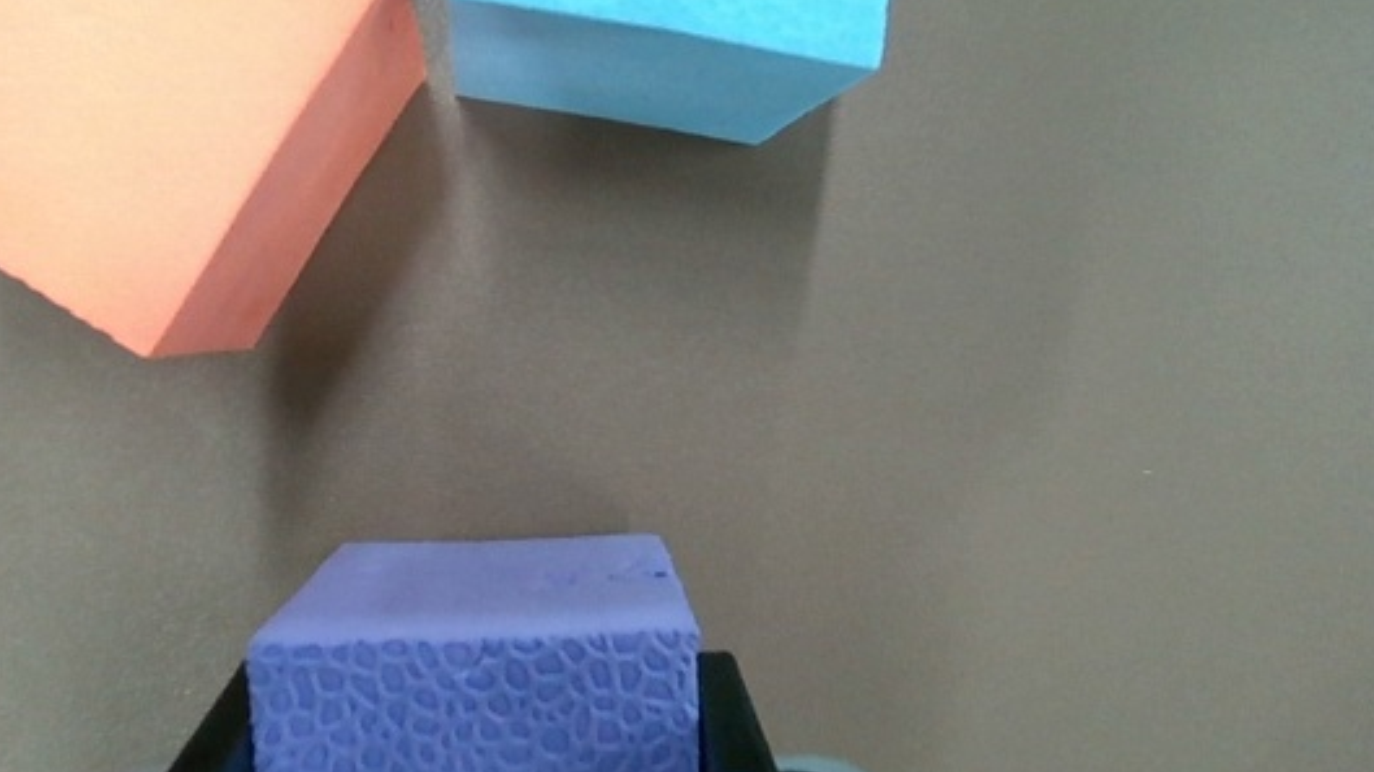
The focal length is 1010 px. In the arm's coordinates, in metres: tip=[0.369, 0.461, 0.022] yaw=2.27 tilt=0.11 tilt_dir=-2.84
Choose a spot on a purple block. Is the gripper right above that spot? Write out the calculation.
Purple block: pixel (468, 601)
Going straight down, the gripper lands at: (487, 695)
Offset right in the picture ≈ -0.003 m
Offset up in the picture ≈ 0.022 m
Picture right, in the arm's axes = (cos(yaw), sin(yaw)) = (cos(2.27), sin(2.27)) = (-0.644, 0.765)
Picture up, in the arm's axes = (-sin(yaw), cos(yaw)) = (-0.765, -0.644)
Move = offset right * picture right + offset up * picture up = -0.003 * (-0.644, 0.765) + 0.022 * (-0.765, -0.644) = (-0.015, -0.016) m
Target = tip + move = (0.369, 0.461) + (-0.015, -0.016) = (0.354, 0.445) m
Distance to move = sqrt((-0.015)^2 + (-0.016)^2) = 0.022 m
Lined up (within 0.02 m)? 0.022 >= 0.02, so no
